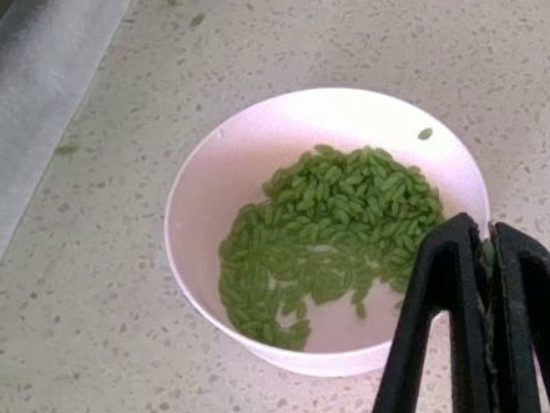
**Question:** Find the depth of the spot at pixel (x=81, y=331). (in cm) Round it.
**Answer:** About 34 centimetres

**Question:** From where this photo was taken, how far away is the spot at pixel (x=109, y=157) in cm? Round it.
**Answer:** About 39 centimetres

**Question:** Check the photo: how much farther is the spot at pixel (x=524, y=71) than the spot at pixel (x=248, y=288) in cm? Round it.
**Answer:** About 7 centimetres

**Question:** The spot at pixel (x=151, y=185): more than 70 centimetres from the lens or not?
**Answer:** No

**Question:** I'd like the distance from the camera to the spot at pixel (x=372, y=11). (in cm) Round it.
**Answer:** About 43 centimetres

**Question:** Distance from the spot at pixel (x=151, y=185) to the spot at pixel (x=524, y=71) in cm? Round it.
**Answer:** About 19 centimetres

